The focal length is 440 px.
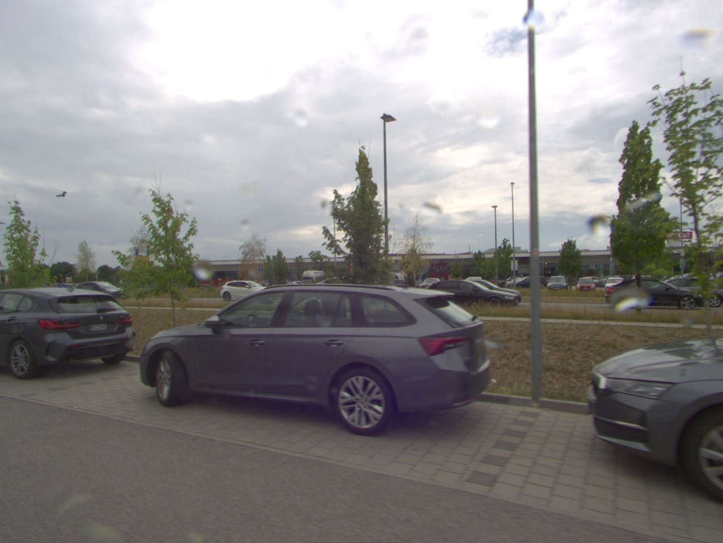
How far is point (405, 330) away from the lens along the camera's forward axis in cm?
434

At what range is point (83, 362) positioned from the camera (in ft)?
27.9

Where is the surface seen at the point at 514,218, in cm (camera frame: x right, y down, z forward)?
(1500, -497, 4393)

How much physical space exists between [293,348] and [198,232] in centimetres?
1151

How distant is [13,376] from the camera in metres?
7.25

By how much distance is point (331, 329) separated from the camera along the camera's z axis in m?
4.59

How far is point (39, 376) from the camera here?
718 centimetres

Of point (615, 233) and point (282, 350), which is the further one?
point (615, 233)

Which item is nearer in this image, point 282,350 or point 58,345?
point 282,350

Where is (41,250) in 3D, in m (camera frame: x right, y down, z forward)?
(-12.85, -0.81, 17.77)

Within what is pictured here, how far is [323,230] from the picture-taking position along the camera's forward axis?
36.8 ft

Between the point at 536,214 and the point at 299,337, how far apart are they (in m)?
3.46

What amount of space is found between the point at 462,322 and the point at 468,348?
281 mm

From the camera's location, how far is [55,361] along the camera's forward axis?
6.99 meters

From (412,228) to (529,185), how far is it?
1433 inches

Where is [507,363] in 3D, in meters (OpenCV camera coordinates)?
(3.98, 2.41, 12.13)

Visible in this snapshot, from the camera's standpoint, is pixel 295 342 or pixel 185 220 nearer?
pixel 295 342

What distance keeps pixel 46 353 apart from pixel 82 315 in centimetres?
73

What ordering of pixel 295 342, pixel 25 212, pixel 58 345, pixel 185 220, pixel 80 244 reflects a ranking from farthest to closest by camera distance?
pixel 80 244 → pixel 25 212 → pixel 185 220 → pixel 58 345 → pixel 295 342

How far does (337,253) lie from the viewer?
11.4 m

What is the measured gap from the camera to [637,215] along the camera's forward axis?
16.4 meters

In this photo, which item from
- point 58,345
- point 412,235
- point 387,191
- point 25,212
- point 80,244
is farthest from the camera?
point 80,244

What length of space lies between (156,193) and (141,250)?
4451 cm
